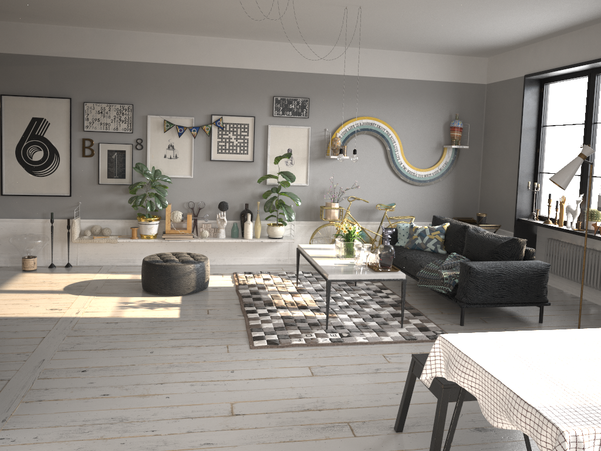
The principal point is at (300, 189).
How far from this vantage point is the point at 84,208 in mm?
6634

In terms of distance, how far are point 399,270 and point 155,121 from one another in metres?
3.77

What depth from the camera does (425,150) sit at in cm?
744

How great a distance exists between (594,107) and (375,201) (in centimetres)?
293

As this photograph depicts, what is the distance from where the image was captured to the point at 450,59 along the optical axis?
7.40 m

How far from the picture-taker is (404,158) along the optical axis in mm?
7354

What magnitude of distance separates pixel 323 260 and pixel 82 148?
3541 millimetres

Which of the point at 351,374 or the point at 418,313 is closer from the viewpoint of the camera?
the point at 351,374

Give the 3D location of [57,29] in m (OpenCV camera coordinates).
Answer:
(-3.00, -1.98, 6.40)

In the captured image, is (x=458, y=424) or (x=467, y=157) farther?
(x=467, y=157)

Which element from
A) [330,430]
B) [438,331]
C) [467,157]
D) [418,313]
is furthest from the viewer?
[467,157]

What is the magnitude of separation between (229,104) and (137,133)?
1.24 metres

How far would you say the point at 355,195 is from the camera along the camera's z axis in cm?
730

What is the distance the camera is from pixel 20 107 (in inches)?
251

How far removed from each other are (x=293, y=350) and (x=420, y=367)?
4.89ft

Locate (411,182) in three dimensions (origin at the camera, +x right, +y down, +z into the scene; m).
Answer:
(1.58, -0.10, 7.40)

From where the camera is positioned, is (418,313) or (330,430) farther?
(418,313)

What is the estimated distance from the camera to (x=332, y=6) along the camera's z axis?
514 centimetres

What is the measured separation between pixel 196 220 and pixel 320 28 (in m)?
2.91

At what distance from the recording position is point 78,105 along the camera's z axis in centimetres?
652

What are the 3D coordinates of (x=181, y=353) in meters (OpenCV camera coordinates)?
(-0.90, 1.24, 3.95)

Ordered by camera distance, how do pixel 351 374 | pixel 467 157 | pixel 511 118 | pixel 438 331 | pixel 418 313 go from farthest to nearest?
pixel 467 157 → pixel 511 118 → pixel 418 313 → pixel 438 331 → pixel 351 374

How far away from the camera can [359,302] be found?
17.6ft
